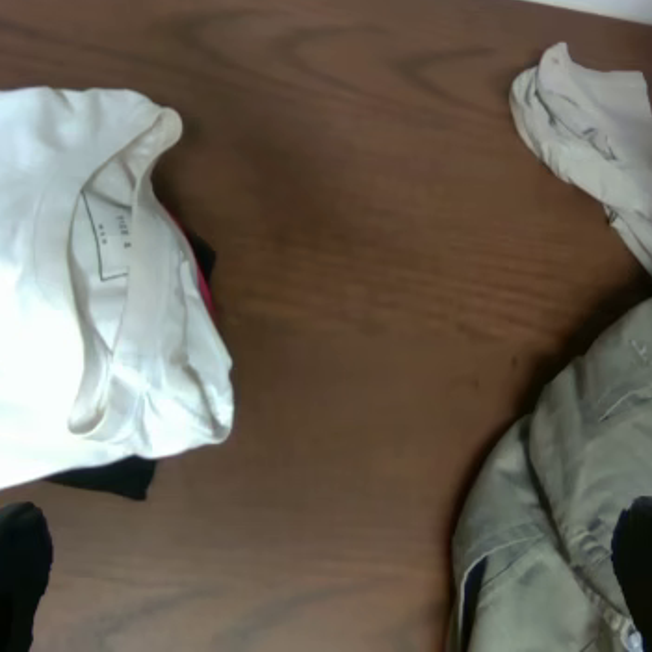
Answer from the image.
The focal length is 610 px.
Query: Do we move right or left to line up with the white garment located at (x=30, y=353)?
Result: left
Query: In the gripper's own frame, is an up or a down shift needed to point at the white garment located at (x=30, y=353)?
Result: down
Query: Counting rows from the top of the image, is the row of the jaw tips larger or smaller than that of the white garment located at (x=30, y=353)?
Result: larger
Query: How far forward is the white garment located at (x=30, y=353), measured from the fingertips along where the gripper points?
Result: about 0.184 metres
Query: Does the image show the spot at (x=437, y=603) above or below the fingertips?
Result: below
